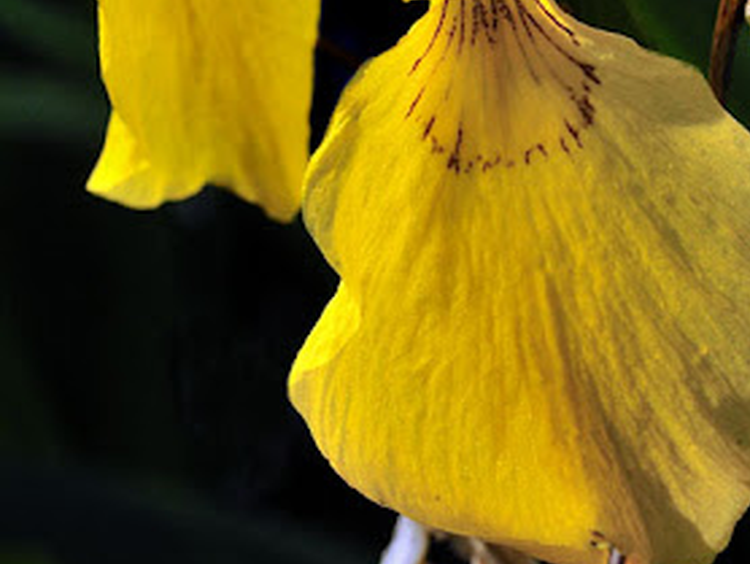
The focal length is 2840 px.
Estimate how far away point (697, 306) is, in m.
0.221
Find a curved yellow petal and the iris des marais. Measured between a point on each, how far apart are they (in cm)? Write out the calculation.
Curved yellow petal: at (557, 290), depth ≈ 22.5 cm
Iris des marais: at (503, 114), depth ≈ 23.3 cm
Gap in the image plane ≈ 1.5 cm
Depth gap = 23.3 − 22.5 = 0.8 cm
Distance = √(gap in the image plane² + depth gap²) = √(1.5² + 0.8²) = 1.7 cm
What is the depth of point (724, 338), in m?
0.220
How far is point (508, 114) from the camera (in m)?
0.233
